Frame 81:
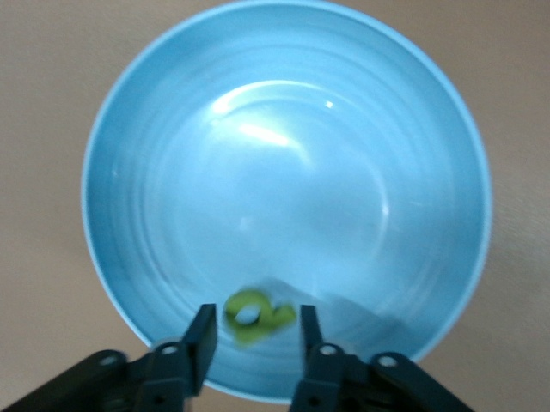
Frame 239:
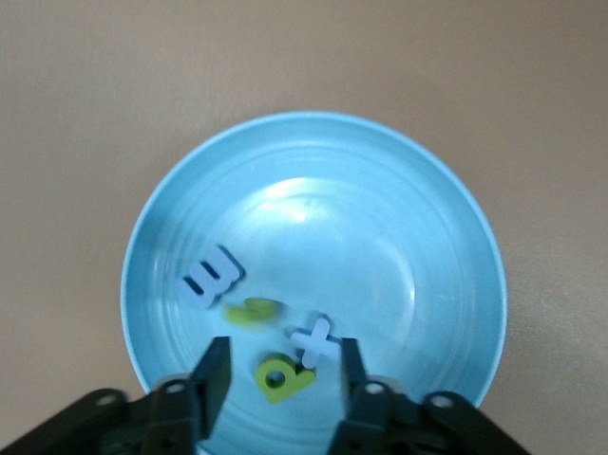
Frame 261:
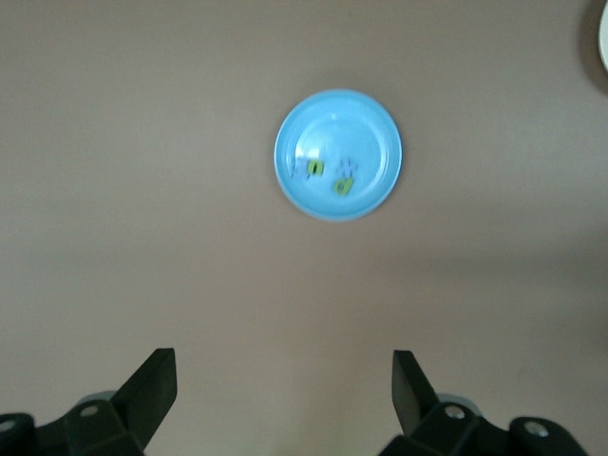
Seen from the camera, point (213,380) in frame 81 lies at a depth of 18 centimetres.
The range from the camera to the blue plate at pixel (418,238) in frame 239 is 20 centimetres.
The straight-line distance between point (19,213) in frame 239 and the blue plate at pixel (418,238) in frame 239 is 24 centimetres.
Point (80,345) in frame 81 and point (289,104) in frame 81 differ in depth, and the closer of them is point (289,104) in frame 81.
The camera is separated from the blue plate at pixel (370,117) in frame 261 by 57 centimetres.
